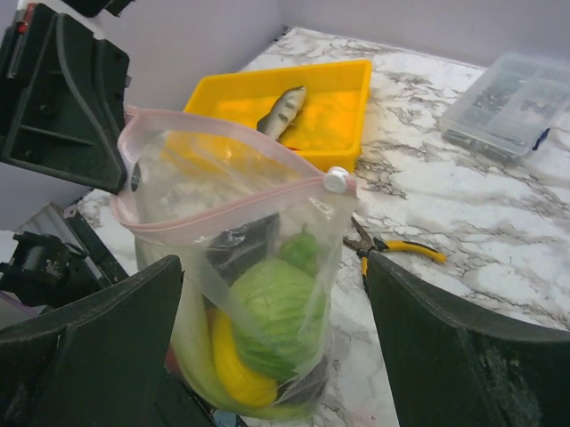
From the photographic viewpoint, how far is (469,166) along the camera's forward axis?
1.761 feet

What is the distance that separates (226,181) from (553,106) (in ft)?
1.77

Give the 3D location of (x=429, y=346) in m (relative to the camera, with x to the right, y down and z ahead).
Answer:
(0.035, 0.032, 0.085)

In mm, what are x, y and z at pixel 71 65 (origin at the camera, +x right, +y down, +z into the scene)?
(-131, -92, 211)

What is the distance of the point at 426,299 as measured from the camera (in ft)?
0.30

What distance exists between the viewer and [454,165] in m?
0.55

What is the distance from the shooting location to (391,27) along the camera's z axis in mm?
735

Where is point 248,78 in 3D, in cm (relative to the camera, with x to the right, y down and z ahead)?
(-8.3, -29.0, 73.9)

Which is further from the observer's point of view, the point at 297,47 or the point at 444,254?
the point at 297,47

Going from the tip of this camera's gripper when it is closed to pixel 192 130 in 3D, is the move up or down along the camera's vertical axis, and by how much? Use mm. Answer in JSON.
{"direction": "up", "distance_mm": 75}

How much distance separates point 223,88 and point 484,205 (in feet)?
1.89

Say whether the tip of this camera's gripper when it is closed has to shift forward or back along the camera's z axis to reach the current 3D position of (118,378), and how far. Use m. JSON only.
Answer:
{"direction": "back", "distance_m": 0.055}

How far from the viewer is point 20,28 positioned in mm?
210

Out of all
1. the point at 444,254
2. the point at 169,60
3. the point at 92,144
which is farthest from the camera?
the point at 169,60

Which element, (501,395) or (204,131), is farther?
(204,131)

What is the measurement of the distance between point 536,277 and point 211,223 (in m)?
0.42

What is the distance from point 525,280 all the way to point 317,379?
27.9 centimetres

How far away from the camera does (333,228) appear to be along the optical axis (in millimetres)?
240

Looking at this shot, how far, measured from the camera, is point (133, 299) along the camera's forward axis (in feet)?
0.34

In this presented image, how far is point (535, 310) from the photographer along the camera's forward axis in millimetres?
402

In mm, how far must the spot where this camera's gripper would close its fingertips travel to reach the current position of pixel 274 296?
115

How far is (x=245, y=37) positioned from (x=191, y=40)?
0.16 metres

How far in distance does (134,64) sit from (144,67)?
22 millimetres

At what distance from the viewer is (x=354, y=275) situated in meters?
0.48

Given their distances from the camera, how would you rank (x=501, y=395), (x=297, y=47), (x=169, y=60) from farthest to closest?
1. (x=297, y=47)
2. (x=169, y=60)
3. (x=501, y=395)

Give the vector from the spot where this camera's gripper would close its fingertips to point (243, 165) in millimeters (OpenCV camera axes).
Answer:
(-23, -53, 83)
